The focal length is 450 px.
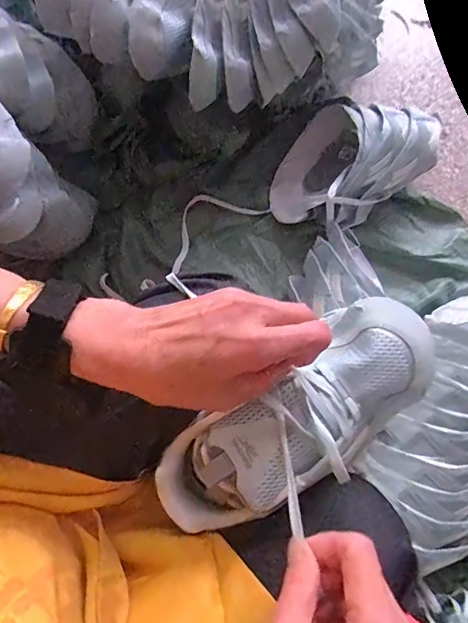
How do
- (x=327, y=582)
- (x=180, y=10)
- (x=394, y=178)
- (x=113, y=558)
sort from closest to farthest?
(x=327, y=582), (x=113, y=558), (x=180, y=10), (x=394, y=178)

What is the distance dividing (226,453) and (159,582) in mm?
100

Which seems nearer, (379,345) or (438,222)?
(379,345)

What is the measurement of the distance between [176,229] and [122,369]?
0.607 meters

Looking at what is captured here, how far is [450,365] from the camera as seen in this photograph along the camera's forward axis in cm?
63.8

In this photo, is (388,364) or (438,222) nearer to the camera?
(388,364)

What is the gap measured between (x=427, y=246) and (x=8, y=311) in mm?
729

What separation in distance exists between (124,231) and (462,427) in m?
0.634

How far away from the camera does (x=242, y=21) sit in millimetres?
579

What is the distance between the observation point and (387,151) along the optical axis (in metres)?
0.745

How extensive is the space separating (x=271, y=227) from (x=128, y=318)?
585 millimetres

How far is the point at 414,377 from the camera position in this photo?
1.132 feet

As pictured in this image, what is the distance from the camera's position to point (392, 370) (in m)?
0.339

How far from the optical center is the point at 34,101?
639 mm

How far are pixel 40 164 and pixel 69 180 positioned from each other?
0.136 m

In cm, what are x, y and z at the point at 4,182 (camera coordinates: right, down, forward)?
(-27.5, -15.5, 54.4)

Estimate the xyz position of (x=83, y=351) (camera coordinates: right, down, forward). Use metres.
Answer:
(-0.087, 0.023, 0.264)

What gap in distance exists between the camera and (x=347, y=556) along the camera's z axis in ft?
0.835

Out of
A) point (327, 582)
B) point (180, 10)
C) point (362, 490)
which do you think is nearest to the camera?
point (327, 582)

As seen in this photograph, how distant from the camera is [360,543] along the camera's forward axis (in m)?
0.256

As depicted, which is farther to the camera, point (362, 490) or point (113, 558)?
point (362, 490)

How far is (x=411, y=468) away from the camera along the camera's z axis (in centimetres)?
60.2

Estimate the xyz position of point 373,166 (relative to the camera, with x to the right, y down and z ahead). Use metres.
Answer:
(0.232, -0.241, 0.754)
